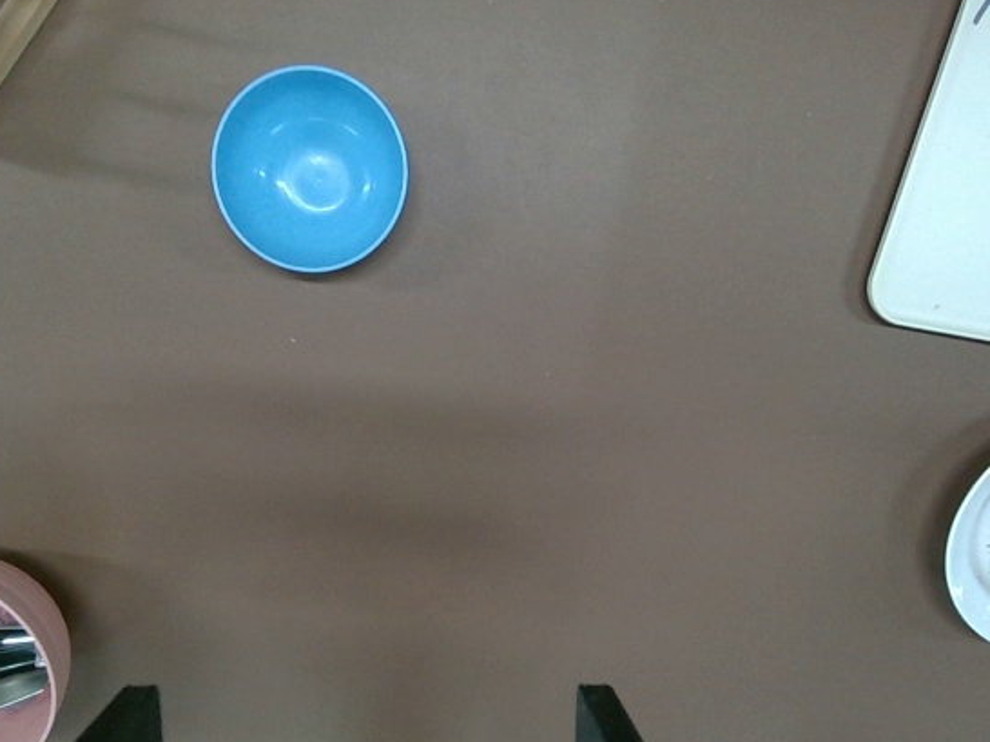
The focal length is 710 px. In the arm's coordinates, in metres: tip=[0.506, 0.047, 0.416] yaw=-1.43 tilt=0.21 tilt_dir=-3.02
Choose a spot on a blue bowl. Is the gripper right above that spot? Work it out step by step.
Blue bowl: pixel (310, 171)
Spot straight below the gripper: (404, 358)
Offset right in the image: about -0.066 m
Offset up in the image: about 0.143 m
Image right, in the arm's axes = (cos(yaw), sin(yaw)) = (cos(-1.43), sin(-1.43)) = (0.140, -0.990)
Image up, in the arm's axes = (-sin(yaw), cos(yaw)) = (0.990, 0.140)
Move = offset right * image right + offset up * image up = -0.066 * (0.140, -0.990) + 0.143 * (0.990, 0.140) = (0.132, 0.085) m
Goal = tip + move = (0.506, 0.047) + (0.132, 0.085) = (0.638, 0.132) m
Distance to move = sqrt(0.132^2 + 0.085^2) = 0.157 m
Lined up (within 0.02 m)? 0.157 >= 0.02, so no
